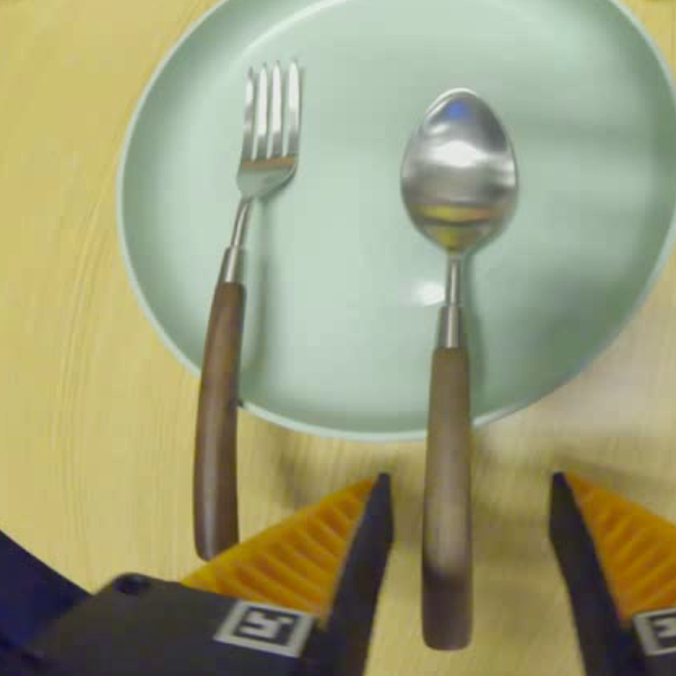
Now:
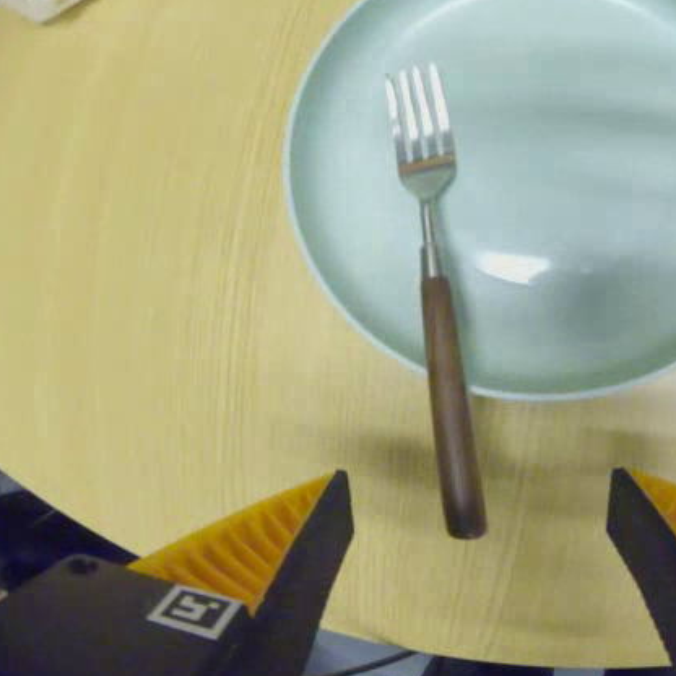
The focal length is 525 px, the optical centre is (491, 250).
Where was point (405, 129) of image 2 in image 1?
[254, 125]
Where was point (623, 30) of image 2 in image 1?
[507, 34]
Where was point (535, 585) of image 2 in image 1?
hidden
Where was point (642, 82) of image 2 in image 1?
[515, 91]
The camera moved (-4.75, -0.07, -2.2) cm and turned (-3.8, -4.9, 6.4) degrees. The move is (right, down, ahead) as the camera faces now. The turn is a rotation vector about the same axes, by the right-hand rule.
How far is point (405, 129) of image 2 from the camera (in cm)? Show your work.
Same point in image 1: (254, 125)
Lens distortion: too large to triangulate
Estimated depth ≈ 21.3 cm
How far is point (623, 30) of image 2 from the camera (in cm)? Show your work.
Same point in image 1: (507, 34)
Lens distortion: too large to triangulate
Estimated depth ≈ 20.8 cm
